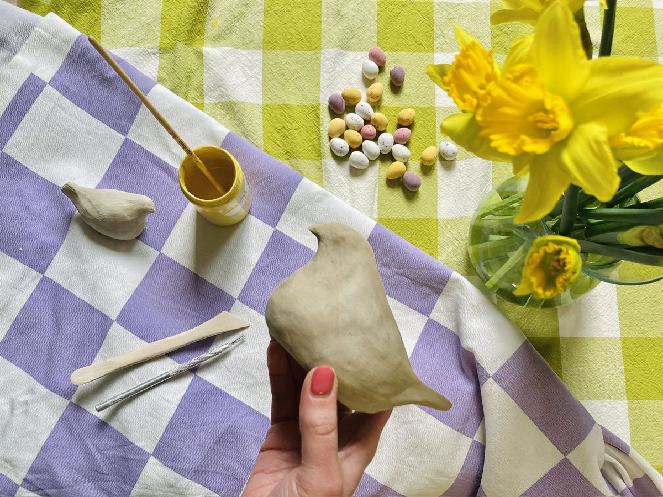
> Report the depth value at the metal clay sculpting tool at 168,374.
[A] 55cm
[B] 91cm
[C] 245cm
[D] 149cm
A
> Given the surface at 632,321 and the small clay bird figurine at 347,324, return the one farther from the camera.
[A] the surface at 632,321
[B] the small clay bird figurine at 347,324
A
> I need the actual distance from the metal clay sculpting tool at 168,374 to the wooden modeling tool at 159,348, not the on-screen one. Answer in centimetres. Roughly is fine.
2cm
